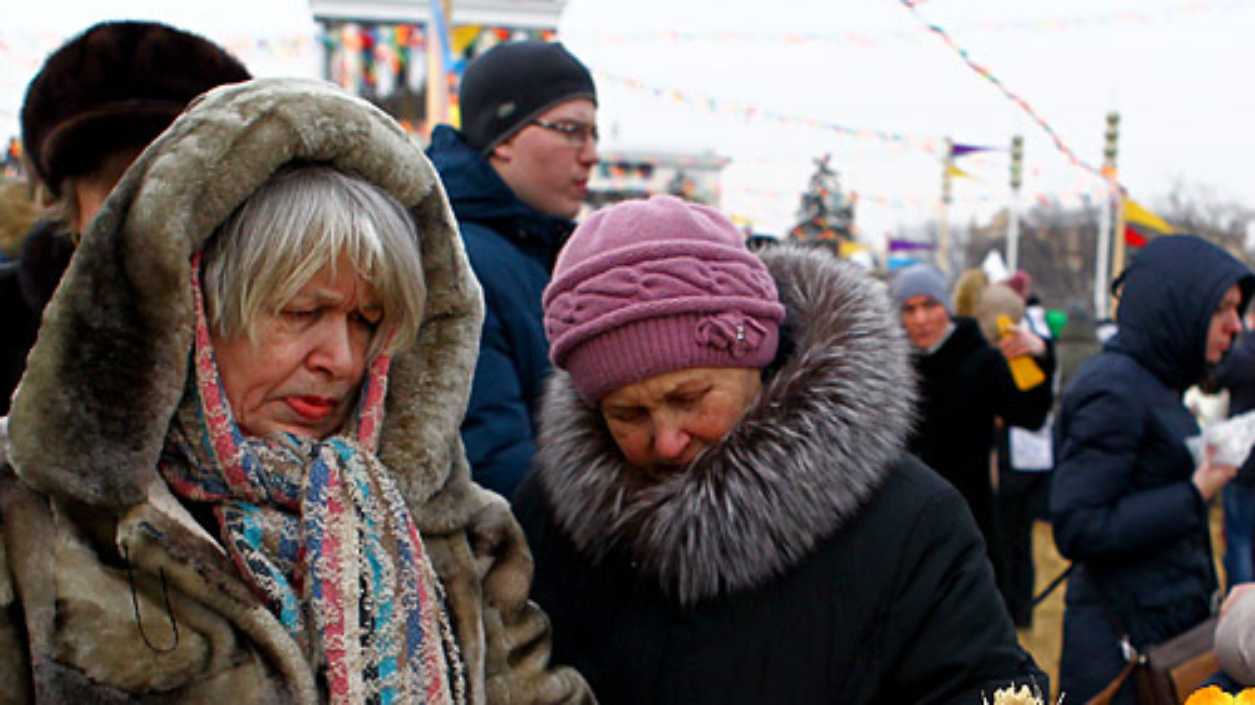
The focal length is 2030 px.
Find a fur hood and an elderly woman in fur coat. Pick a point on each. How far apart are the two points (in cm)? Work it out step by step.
Fur hood: pixel (151, 319), depth ≈ 147.4 cm
Elderly woman in fur coat: pixel (227, 693), depth ≈ 148.0 cm
Offset across the image ≈ 27.7 cm
Depth offset = 148.0 - 147.4 = 0.6 cm
Distance = √(offset across the image² + depth offset²) = √(27.7² + 0.6²) = 27.7 cm
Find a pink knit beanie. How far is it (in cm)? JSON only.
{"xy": [658, 297], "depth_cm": 174.1}
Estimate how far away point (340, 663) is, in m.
1.52
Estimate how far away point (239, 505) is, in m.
1.54
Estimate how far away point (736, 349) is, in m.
1.77
